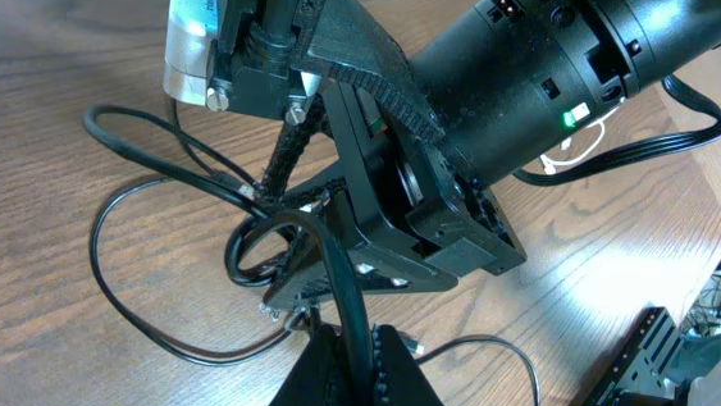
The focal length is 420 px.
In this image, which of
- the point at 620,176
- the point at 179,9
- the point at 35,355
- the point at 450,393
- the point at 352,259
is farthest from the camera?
the point at 620,176

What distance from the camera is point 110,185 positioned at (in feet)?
1.131

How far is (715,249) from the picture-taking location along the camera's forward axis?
770mm

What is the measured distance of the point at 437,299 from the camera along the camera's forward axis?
1.527 feet

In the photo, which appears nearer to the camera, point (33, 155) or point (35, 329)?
point (35, 329)

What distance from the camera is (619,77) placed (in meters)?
0.123

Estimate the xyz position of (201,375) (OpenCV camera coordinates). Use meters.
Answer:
(-0.131, 0.143, 0.342)

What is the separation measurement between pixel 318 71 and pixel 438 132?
0.141 feet

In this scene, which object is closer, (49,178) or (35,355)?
(35,355)

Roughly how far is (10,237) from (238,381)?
0.208 m

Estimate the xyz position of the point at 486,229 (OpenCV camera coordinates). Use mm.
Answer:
(38, 8, 128)

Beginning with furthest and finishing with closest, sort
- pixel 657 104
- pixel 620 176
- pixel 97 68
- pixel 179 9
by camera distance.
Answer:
1. pixel 657 104
2. pixel 620 176
3. pixel 97 68
4. pixel 179 9

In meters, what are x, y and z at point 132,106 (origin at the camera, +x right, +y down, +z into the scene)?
(-0.204, -0.086, 0.368)

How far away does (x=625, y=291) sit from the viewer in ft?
2.035

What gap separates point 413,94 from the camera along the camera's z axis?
0.418 ft

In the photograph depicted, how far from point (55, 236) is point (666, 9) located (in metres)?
0.389

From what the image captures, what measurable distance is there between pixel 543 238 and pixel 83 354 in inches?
20.84

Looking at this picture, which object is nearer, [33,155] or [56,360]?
[56,360]

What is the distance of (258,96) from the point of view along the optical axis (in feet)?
0.351

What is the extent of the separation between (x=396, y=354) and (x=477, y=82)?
9.0 cm

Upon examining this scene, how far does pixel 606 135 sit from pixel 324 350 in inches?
29.95

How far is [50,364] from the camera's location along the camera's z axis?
29.9cm

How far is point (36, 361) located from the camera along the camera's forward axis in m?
0.295
